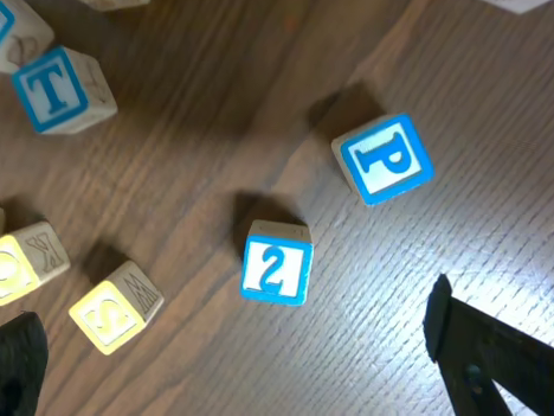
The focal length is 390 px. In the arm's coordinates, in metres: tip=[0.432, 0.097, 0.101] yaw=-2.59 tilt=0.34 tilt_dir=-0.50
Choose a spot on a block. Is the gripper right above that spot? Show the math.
Block: at (59, 83)
Going straight down, the gripper lands at: (261, 256)
Offset right in the picture ≈ -0.091 m
Offset up in the picture ≈ 0.075 m
Picture right, in the arm's axes = (cos(yaw), sin(yaw)) = (cos(-2.59), sin(-2.59)) = (-0.852, -0.524)
Picture up, in the arm's axes = (-sin(yaw), cos(yaw)) = (0.524, -0.852)
Move = offset right · picture right + offset up · picture up = -0.091 · (-0.852, -0.524) + 0.075 · (0.524, -0.852) = (0.117, -0.016) m
Target = tip + move = (0.432, 0.097) + (0.117, -0.016) = (0.549, 0.081) m
Distance to move = √(0.117² + (-0.016)²) = 0.118 m
Lined up (within 0.02 m)? 0.118 ≥ 0.02, so no
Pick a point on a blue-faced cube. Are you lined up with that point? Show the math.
Blue-faced cube: at (380, 153)
Going straight down, the gripper lands at: (261, 256)
Offset right in the picture ≈ 0.048 m
Offset up in the picture ≈ 0.046 m
Picture right, in the arm's axes = (cos(yaw), sin(yaw)) = (cos(-2.59), sin(-2.59)) = (-0.852, -0.524)
Picture up, in the arm's axes = (-sin(yaw), cos(yaw)) = (0.524, -0.852)
Move = offset right · picture right + offset up · picture up = 0.048 · (-0.852, -0.524) + 0.046 · (0.524, -0.852) = (-0.017, -0.064) m
Target = tip + move = (0.432, 0.097) + (-0.017, -0.064) = (0.415, 0.033) m
Distance to move = √((-0.017)² + (-0.064)²) = 0.066 m
Lined up (within 0.02 m)? 0.066 ≥ 0.02, so no
